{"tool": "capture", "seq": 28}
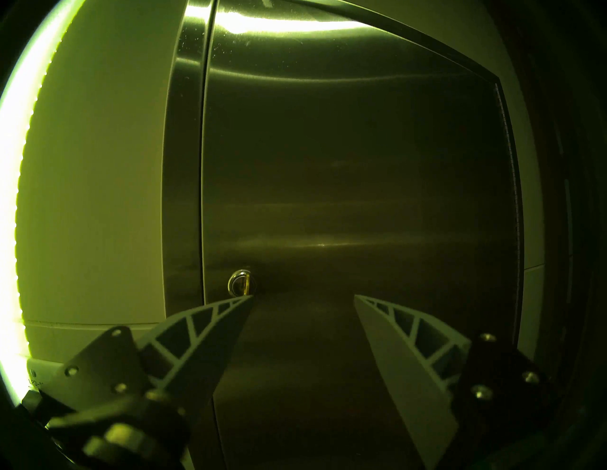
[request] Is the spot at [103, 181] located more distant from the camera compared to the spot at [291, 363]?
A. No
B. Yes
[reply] A
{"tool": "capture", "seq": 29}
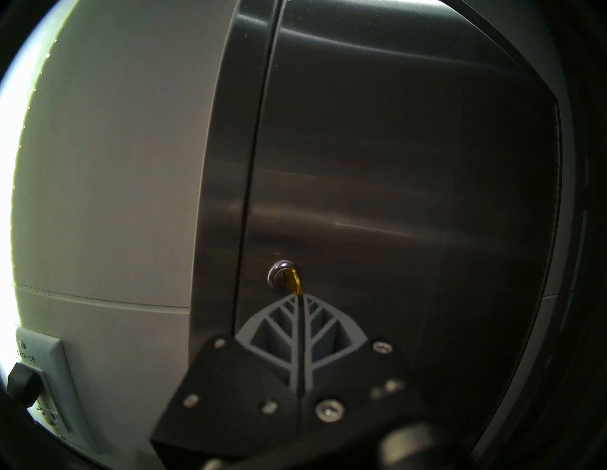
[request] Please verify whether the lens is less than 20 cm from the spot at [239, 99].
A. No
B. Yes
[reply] B
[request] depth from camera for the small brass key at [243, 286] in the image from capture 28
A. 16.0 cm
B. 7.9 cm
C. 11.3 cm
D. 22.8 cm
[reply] A
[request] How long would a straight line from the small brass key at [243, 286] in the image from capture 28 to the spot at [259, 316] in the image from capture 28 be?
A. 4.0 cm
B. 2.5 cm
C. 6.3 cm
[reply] B
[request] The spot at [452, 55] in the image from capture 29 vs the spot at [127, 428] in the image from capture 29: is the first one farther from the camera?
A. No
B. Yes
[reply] B
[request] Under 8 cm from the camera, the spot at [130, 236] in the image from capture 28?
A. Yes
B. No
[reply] B
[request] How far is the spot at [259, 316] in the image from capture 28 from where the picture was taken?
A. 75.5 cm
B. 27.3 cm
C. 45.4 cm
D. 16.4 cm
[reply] D
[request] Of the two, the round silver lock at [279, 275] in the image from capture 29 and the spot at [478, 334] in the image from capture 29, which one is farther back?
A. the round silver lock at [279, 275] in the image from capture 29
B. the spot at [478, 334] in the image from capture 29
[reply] B
